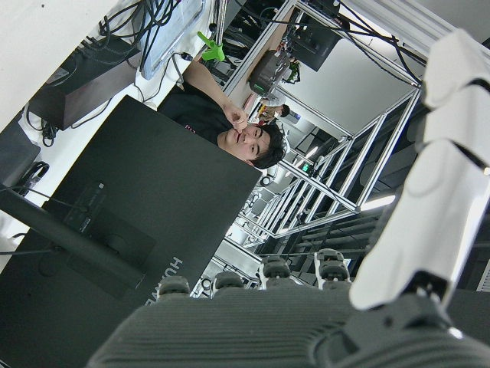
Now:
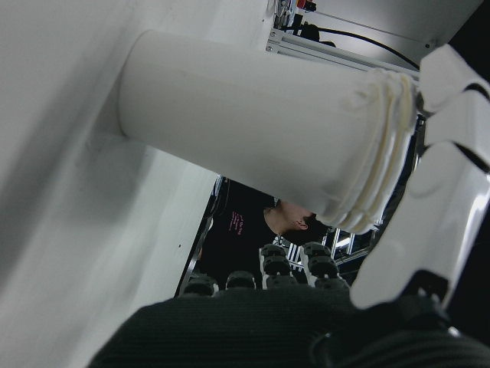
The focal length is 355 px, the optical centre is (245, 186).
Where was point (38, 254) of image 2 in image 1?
out of view
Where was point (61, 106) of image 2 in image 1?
out of view
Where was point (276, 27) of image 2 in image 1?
out of view
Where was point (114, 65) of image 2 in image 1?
out of view
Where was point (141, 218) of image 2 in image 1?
out of view
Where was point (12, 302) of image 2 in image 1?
out of view
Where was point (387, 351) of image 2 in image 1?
on the gripper
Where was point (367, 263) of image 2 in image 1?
on the gripper
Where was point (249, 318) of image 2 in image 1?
on the gripper
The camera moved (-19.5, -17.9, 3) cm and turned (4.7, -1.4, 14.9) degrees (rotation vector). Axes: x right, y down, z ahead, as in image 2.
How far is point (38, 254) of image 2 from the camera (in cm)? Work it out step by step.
Match in image 1: out of view, so can't triangulate
Estimated depth: about 13.0 cm
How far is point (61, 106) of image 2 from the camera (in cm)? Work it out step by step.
Match in image 1: out of view, so can't triangulate
Estimated depth: about 11.6 cm
